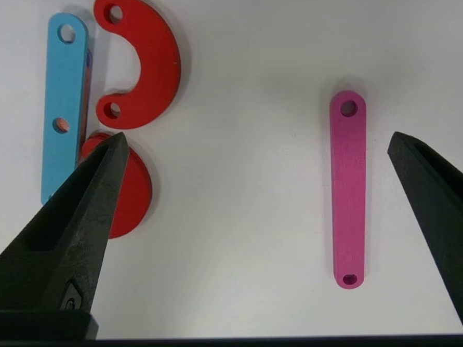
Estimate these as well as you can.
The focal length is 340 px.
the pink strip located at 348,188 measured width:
2.0 centimetres
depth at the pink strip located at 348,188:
19.2 centimetres
